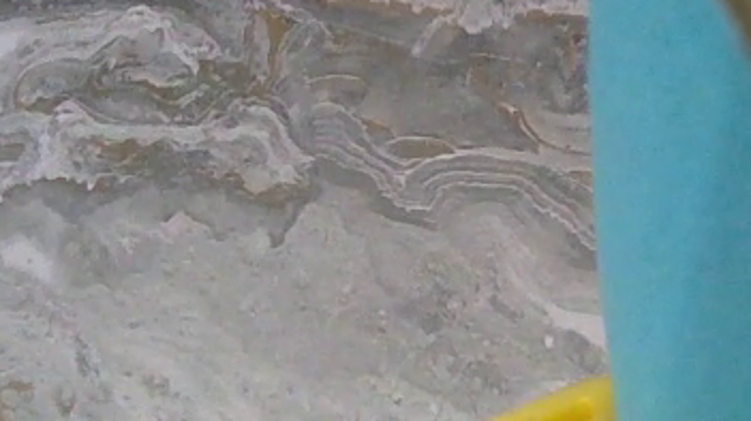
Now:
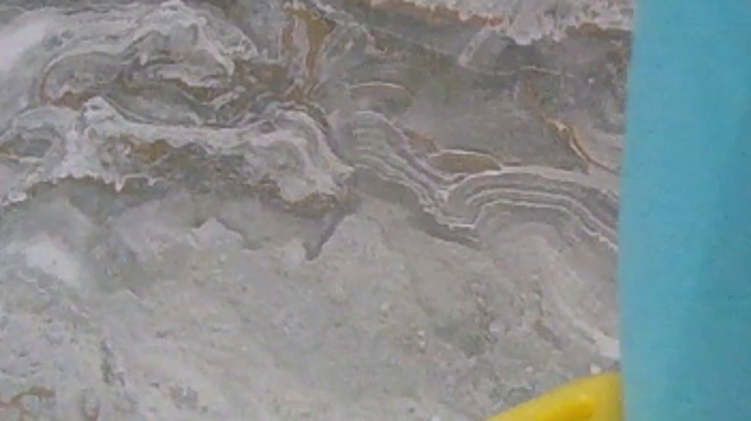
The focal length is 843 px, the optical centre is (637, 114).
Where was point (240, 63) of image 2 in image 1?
[204, 62]
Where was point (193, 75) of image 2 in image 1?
[160, 76]
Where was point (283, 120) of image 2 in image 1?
[246, 115]
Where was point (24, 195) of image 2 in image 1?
[0, 198]
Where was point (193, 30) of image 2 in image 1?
[159, 34]
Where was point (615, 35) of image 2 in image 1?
[561, 19]
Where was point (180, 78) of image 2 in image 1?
[147, 79]
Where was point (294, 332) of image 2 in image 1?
[260, 317]
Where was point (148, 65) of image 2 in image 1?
[116, 68]
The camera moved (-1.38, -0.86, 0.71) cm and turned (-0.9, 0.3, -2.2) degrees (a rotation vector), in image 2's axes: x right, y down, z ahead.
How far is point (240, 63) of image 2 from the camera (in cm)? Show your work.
In image 1: (204, 62)
Lens distortion: small
With the camera's turn undone = (204, 62) rotated by (0.9, -0.3, 2.2) degrees = (200, 32)
Disparity in x = 200 - 240 = -40 px
Pixels from centre = 200 - 637 = -437 px
Depth = (focal length * move right - pixels from centre * move ahead) / disparity = (843 * (-1.38) - (-437) * 0.71) / (-40) = (-1163.34 - (-310.27)) / (-40) = -853.07 / (-40) = 21.3 cm
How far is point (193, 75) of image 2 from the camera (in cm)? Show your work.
In image 1: (160, 76)
Lens distortion: small
With the camera's turn undone = (160, 76) rotated by (0.9, -0.3, 2.2) degrees = (156, 44)
Disparity in x = 156 - 193 = -37 px
Pixels from centre = 156 - 637 = -481 px
Depth = (focal length * move right - pixels from centre * move ahead) / disparity = (843 * (-1.38) - (-481) * 0.71) / (-37) = (-1163.34 - (-341.51)) / (-37) = -821.83 / (-37) = 22.2 cm
